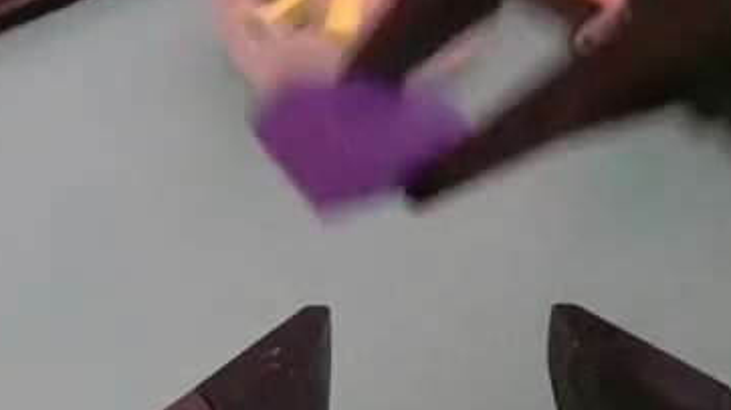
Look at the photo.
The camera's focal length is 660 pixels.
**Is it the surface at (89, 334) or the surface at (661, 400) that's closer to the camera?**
surface at (661, 400)

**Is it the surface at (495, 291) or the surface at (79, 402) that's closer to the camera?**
surface at (79, 402)

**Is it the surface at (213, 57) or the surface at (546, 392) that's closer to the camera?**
surface at (546, 392)

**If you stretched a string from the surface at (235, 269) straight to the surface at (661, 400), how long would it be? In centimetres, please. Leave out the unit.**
32.6

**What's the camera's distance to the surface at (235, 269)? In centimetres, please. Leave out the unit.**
37.9

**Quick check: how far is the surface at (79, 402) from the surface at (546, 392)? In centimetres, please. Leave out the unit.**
24.4

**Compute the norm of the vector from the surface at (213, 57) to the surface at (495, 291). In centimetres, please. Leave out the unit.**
26.3

